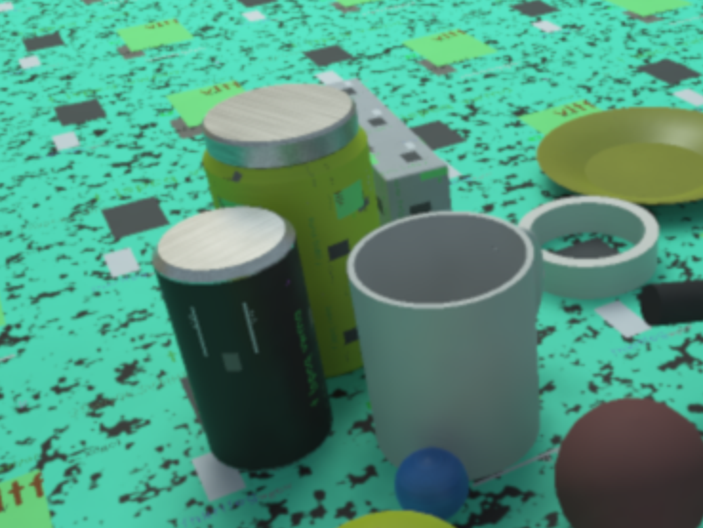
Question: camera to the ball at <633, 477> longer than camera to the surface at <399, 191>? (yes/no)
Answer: No.

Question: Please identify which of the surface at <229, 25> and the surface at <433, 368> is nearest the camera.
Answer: The surface at <433, 368>.

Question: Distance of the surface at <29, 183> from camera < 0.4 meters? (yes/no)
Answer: No.

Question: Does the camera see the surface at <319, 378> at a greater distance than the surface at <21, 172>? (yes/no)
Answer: No.

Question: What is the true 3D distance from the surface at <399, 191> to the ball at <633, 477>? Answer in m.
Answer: Approximately 0.261 meters.

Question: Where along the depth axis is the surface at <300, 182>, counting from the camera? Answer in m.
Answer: Approximately 0.491 meters.

